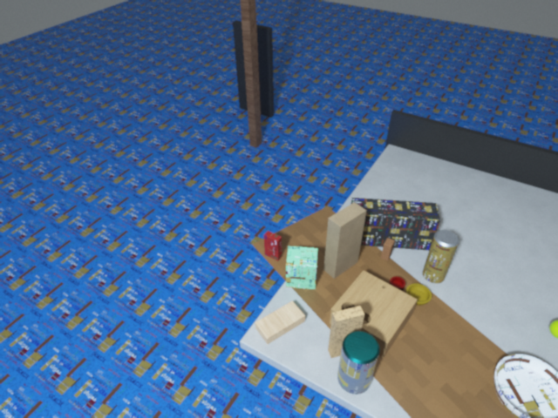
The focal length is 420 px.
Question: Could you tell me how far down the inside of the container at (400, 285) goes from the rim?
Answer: 1.2 cm

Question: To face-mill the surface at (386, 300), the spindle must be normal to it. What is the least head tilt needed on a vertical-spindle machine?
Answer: 0°

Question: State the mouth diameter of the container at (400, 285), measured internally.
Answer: 2.7 cm

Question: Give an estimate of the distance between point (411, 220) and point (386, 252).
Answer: 9.7 cm

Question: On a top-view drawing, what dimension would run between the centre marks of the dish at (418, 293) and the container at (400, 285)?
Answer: 5.3 cm

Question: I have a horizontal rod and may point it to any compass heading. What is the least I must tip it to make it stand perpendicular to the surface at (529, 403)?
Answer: 90°

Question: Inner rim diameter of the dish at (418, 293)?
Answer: 4.7 cm

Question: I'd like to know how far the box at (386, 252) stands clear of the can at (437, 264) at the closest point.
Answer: 8.4 cm

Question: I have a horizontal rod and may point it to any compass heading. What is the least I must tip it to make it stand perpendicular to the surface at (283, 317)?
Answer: 90°

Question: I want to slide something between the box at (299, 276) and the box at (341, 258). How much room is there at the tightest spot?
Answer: 1.9 cm

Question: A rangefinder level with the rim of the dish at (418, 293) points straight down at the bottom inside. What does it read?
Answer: 1.2 cm

